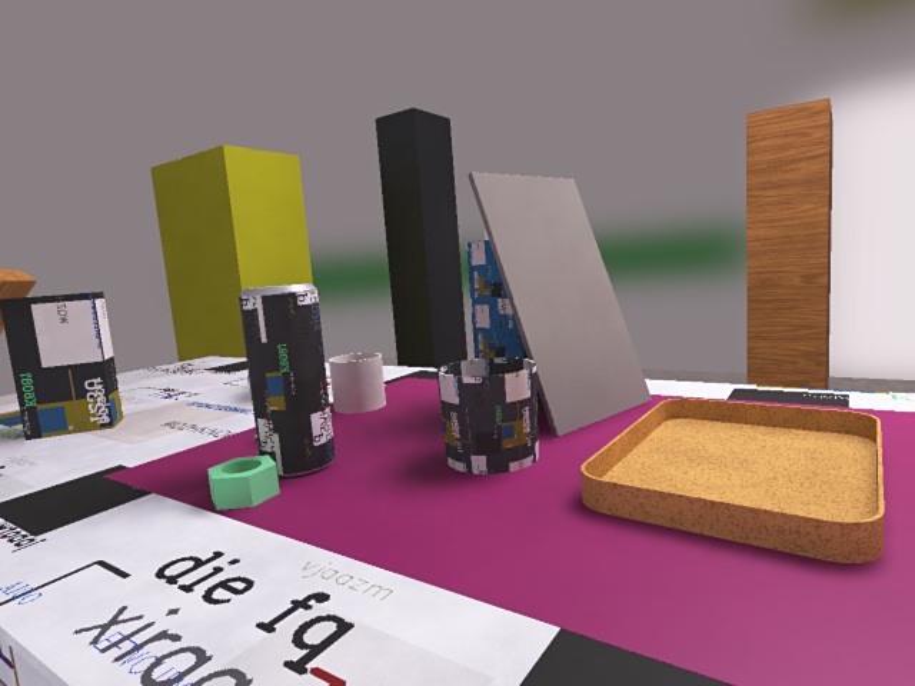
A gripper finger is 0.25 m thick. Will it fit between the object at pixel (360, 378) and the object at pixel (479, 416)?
No.
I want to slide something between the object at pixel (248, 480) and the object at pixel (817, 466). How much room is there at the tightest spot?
0.19 m.
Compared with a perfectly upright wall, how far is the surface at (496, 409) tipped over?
2°.
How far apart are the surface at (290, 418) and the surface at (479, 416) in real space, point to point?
0.13 m.
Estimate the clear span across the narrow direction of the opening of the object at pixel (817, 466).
0.14 m.
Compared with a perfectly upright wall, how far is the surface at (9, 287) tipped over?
36°.
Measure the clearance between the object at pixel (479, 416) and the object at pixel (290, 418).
0.08 m.
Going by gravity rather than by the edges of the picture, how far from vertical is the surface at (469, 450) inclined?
2°.
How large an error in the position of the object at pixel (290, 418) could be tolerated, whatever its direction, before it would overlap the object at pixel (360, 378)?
0.12 m.
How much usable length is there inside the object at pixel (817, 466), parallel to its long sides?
0.19 m.
